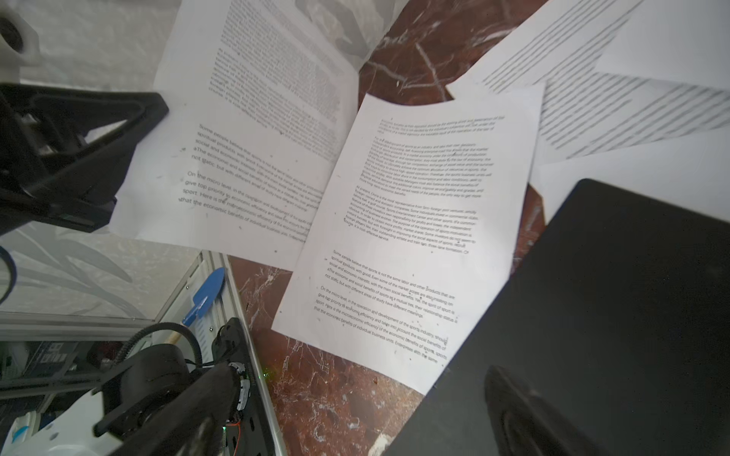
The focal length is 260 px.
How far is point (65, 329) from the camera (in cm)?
49.4
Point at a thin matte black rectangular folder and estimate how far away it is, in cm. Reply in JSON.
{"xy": [589, 366], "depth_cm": 17.9}
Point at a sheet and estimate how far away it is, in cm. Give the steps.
Pixel: (401, 273)
Endpoints: (364, 365), (471, 97)
Apparent size = √((471 - 364)² + (365 - 97)²) = 289 px
True size ≈ 30.6 cm
Distance = focal length · true size / apparent size = 260 · 30.6 / 289 = 27.5 cm
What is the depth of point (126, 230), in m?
0.18
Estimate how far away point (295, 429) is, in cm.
30.5
